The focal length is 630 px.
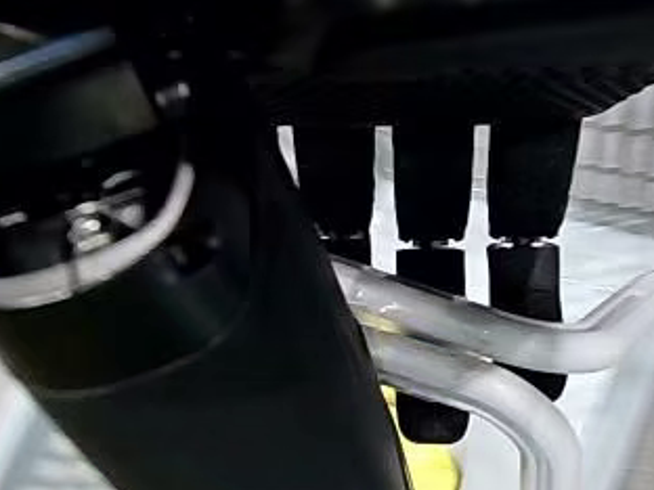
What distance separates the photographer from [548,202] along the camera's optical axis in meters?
0.121

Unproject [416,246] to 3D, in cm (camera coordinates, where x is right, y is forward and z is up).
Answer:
(1.8, 13.0, 0.0)

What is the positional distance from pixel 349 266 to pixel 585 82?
0.049 m

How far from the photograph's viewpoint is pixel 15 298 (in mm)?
52

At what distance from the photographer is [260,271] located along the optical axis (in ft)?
0.186

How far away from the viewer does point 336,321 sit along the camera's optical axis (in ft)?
0.213

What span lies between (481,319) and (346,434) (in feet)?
0.146

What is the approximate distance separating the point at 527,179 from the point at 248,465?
0.079 meters

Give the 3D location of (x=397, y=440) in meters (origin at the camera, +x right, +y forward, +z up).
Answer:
(0.009, 0.075, -0.024)

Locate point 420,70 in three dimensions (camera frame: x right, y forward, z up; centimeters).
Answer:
(0.9, 6.3, 1.7)

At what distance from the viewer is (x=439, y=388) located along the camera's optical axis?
9.8 cm

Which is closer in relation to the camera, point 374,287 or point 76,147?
point 76,147

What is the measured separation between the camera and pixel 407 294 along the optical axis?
0.104m

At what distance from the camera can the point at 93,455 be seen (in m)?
0.064

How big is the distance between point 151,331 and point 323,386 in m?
0.019

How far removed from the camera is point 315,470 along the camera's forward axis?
66mm

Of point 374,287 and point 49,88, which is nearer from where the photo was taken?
point 49,88

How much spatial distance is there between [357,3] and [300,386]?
0.115 feet

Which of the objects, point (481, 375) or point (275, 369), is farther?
point (481, 375)

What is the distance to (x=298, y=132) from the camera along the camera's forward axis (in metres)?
0.127
